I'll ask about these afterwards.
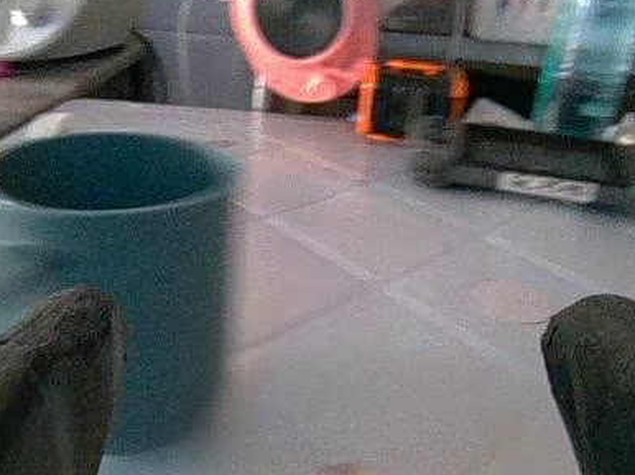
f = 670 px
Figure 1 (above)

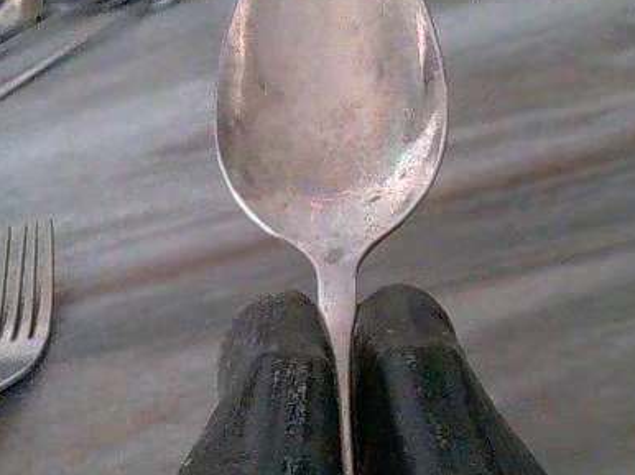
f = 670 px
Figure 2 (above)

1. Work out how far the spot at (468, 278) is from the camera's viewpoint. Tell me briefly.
16.4 centimetres from the camera.
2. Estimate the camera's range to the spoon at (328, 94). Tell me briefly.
Somewhere near 12.3 centimetres.
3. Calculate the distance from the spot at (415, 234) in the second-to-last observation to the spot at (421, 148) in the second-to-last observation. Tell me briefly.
Looks like 9.7 centimetres.
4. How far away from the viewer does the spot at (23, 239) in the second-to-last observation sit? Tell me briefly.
Around 16.6 centimetres.
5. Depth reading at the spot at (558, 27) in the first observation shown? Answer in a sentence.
I'd say 60.4 centimetres.
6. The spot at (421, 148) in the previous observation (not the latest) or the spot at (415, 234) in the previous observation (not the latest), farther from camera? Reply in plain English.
The spot at (421, 148) in the previous observation (not the latest), by depth.
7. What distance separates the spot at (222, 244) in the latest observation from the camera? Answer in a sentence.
That's 19.3 centimetres.
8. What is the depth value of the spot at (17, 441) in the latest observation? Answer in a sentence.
I'd estimate 15.1 centimetres.
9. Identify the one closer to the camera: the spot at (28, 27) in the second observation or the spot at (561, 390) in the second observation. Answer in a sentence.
The spot at (561, 390) in the second observation is the nearer one.
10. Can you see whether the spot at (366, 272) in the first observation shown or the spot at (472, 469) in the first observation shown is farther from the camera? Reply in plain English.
The spot at (366, 272) in the first observation shown, by depth.
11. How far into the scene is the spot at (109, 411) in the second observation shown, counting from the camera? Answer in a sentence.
That's 15.3 centimetres.
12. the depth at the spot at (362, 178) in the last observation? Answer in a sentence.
Its depth is about 12.1 centimetres.
